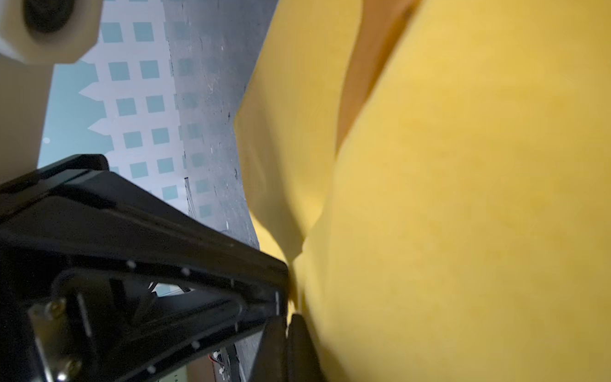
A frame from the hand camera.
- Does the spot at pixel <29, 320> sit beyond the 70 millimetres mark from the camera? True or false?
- true
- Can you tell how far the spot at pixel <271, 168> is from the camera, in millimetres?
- 117 millimetres
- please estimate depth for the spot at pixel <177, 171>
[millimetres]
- 636 millimetres
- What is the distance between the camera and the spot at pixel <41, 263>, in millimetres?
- 80 millimetres
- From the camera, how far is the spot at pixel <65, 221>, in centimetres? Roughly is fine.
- 8 centimetres
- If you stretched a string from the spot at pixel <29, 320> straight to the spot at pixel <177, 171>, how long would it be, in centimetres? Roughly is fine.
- 59 centimetres
